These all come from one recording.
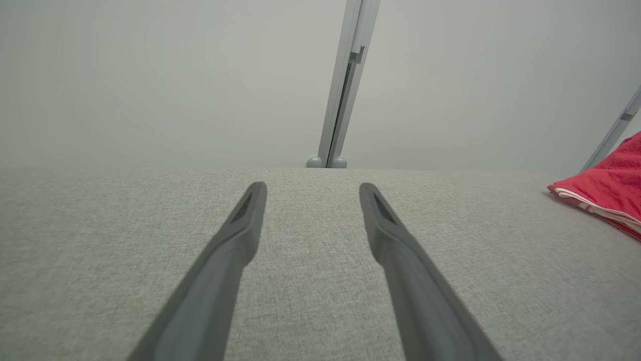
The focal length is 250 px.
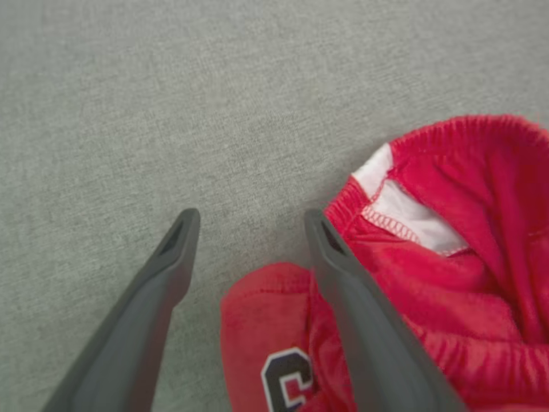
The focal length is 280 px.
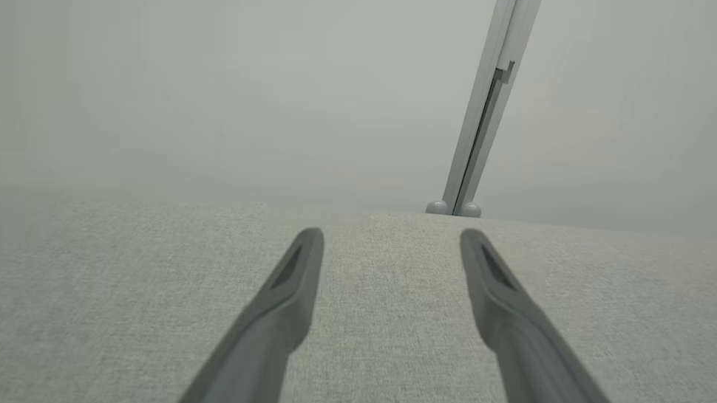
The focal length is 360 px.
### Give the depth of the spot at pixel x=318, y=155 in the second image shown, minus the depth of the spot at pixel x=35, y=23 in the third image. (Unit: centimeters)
-40.3 cm

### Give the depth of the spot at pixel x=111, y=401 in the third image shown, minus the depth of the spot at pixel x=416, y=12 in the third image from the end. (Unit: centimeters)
-33.7 cm

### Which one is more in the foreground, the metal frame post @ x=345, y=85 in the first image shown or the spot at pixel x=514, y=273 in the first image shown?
The spot at pixel x=514, y=273 in the first image shown

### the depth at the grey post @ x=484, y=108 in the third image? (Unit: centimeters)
Approx. 61.0 cm

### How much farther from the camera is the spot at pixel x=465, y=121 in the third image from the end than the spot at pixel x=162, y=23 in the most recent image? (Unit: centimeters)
13.7 cm

